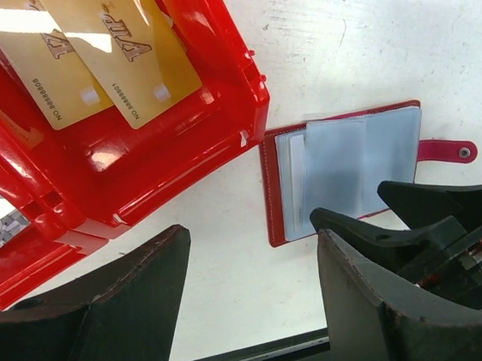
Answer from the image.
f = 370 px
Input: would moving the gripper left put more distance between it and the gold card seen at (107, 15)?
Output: No.
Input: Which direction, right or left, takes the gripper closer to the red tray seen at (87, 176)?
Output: Left.
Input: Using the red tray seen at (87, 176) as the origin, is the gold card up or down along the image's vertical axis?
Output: Up.
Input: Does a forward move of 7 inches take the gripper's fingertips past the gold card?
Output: Yes.
